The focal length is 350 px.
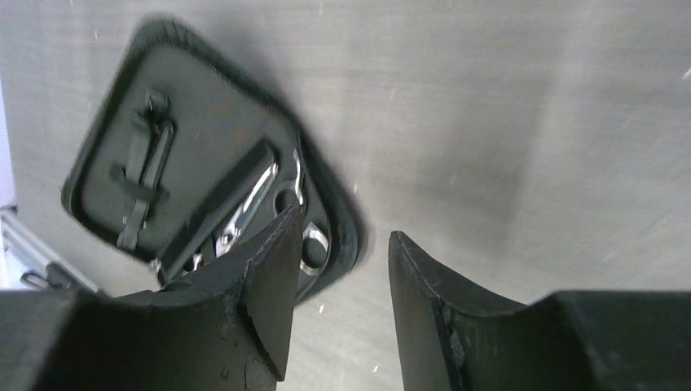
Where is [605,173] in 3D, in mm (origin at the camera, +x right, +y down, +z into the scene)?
(103, -10, 139)

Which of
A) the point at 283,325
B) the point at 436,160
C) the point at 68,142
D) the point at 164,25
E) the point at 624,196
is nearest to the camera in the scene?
the point at 283,325

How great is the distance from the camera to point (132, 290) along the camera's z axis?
379 millimetres

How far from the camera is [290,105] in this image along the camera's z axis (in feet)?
0.72

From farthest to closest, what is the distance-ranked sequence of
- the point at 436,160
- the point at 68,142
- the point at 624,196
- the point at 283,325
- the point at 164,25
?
the point at 68,142 > the point at 164,25 > the point at 436,160 > the point at 624,196 > the point at 283,325

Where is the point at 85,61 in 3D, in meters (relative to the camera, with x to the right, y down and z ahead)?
(-0.268, -0.139, 0.357)

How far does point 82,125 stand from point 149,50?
0.24m

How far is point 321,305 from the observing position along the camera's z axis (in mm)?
233

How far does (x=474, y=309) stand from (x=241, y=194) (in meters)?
0.20

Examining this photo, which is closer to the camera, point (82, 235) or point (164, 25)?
point (164, 25)

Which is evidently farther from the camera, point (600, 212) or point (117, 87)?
point (117, 87)

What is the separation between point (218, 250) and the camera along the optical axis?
26.5 cm

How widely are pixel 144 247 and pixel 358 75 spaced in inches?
9.24

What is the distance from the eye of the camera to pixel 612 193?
0.14 meters

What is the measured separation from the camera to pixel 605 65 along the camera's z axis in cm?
13.4

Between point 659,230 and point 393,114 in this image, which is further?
point 393,114

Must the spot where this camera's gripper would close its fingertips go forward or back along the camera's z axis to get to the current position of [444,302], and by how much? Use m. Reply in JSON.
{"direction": "back", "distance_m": 0.079}

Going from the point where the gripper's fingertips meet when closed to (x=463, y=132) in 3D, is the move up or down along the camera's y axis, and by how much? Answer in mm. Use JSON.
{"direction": "up", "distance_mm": 47}

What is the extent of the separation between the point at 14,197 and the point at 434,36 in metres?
0.69

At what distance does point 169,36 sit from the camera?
0.21 meters

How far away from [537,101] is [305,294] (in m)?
0.17

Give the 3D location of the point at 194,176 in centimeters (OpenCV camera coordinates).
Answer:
(-11.3, -1.5, 25.8)

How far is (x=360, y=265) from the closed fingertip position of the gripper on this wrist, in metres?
0.07

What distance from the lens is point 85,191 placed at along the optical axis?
272 mm

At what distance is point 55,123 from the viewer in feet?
1.38

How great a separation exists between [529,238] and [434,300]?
0.11 m

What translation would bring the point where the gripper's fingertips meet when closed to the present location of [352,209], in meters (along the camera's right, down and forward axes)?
(0.006, -0.009, 0.058)
